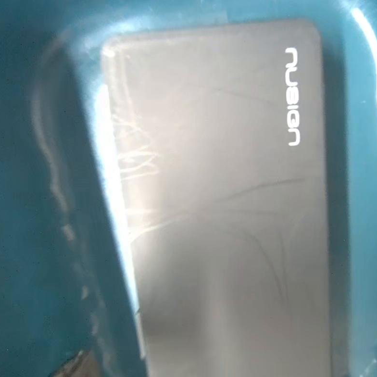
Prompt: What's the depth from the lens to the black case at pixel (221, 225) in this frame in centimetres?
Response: 10.8

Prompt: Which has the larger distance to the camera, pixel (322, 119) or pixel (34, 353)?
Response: pixel (34, 353)

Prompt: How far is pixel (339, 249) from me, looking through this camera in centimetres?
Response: 12.5

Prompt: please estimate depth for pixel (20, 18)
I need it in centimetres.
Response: 11.3

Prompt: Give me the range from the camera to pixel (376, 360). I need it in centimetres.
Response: 13.1

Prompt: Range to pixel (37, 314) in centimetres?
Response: 13.0

